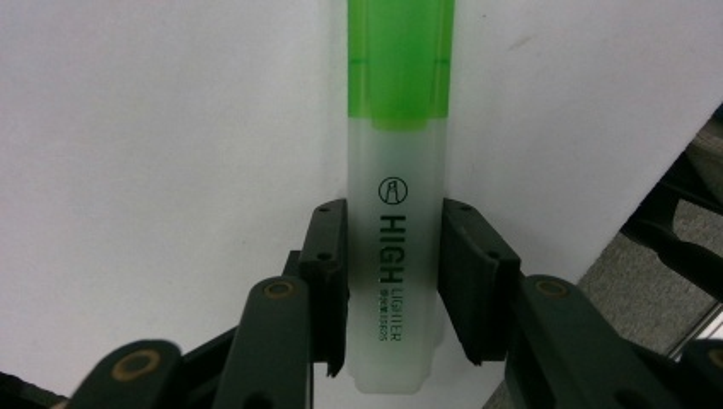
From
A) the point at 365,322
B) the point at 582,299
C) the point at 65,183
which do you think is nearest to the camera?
the point at 582,299

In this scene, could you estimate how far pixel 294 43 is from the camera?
94 millimetres

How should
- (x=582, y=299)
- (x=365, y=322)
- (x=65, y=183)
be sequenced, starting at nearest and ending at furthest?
(x=582, y=299) < (x=365, y=322) < (x=65, y=183)

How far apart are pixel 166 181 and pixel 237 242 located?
0.089 ft

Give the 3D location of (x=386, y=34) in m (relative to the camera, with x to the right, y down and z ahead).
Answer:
(0.005, -0.032, 0.069)

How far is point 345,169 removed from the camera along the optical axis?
0.344 ft

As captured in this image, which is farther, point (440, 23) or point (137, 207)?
point (137, 207)

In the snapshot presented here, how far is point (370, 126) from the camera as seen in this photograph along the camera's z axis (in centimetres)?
7.4

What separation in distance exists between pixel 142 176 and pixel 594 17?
0.420 feet

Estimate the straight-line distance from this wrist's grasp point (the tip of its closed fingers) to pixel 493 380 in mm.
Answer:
64

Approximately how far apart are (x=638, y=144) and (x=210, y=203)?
122 mm

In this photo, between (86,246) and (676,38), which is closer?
(676,38)

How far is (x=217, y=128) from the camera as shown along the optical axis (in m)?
0.10

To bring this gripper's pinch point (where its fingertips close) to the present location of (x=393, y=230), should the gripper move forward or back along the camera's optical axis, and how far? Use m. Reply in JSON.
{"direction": "back", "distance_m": 0.033}

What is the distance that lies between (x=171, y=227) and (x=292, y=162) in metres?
0.04

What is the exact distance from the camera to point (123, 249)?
0.12 meters

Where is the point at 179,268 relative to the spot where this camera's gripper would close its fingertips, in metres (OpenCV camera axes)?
(-0.067, 0.013, 0.004)

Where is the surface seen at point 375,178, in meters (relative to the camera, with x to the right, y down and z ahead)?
(0.003, -0.006, 0.077)

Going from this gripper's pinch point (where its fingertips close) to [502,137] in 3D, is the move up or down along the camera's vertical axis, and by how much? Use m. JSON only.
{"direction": "up", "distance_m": 0.026}

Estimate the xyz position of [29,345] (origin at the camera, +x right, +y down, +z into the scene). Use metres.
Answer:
(-0.116, 0.049, 0.129)

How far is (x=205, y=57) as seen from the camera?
0.316 ft

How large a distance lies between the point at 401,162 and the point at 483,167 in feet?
0.12

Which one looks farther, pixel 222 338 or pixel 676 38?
pixel 676 38

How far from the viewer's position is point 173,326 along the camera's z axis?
0.12 meters

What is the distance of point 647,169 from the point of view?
0.10 m

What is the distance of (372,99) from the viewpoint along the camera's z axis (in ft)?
0.24

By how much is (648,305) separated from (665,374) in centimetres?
88.5
